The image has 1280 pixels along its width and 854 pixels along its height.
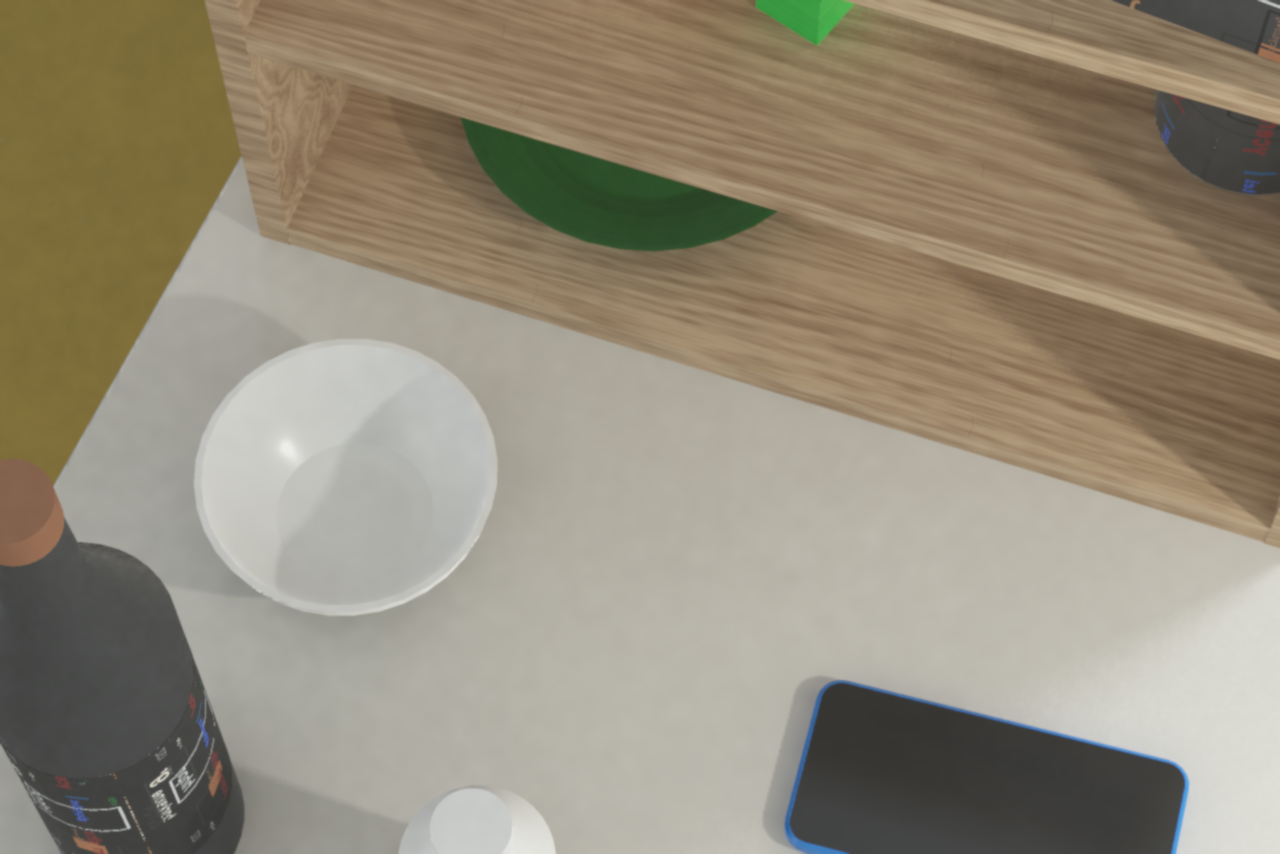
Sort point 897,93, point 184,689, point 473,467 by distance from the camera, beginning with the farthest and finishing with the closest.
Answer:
point 473,467 → point 897,93 → point 184,689

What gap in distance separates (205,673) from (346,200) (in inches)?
8.86

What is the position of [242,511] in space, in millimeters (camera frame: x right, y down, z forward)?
(-167, 35, 1287)

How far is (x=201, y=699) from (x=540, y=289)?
0.29m

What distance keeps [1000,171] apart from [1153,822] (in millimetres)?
270

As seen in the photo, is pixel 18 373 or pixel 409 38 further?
pixel 18 373

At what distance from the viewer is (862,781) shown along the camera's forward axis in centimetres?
124.0

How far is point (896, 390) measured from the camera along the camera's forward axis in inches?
51.66

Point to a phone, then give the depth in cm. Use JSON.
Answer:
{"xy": [970, 784], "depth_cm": 123.9}

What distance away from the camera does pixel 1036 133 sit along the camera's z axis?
119.1cm

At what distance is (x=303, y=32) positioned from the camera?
121.5 cm

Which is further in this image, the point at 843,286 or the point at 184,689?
the point at 843,286

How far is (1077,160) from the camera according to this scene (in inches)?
46.67

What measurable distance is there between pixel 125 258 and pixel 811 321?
915 mm

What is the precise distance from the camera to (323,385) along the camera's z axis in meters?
1.30

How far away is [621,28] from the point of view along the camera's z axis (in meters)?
1.22

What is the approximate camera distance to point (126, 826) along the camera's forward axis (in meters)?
1.14

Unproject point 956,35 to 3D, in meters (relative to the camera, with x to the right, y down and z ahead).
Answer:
(0.125, -0.154, 1.212)
